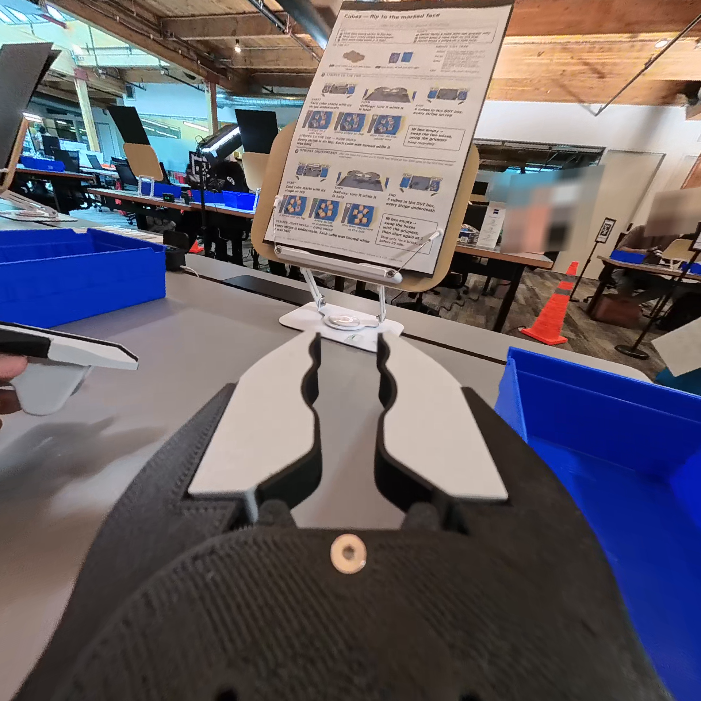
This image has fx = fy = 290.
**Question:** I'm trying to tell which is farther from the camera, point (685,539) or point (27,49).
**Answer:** Point (27,49).

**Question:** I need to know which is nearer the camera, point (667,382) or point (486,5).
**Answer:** Point (486,5).

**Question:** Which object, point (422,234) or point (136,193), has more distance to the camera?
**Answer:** Point (136,193).

